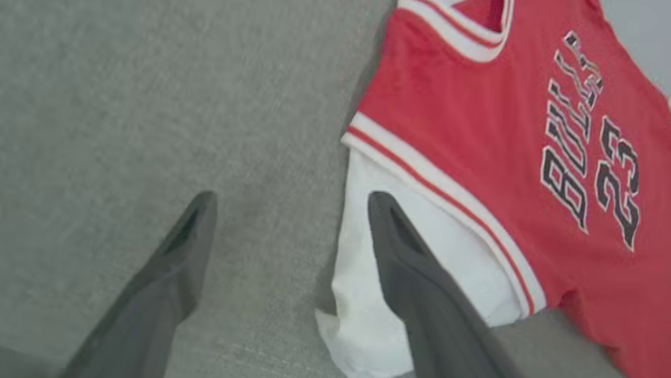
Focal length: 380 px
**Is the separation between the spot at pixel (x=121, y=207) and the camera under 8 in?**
Yes

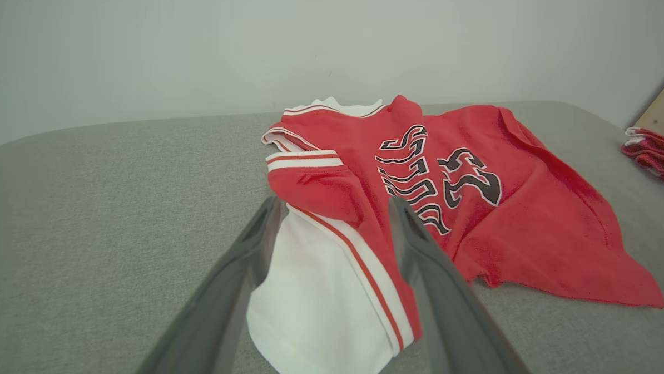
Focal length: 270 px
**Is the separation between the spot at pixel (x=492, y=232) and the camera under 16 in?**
Yes

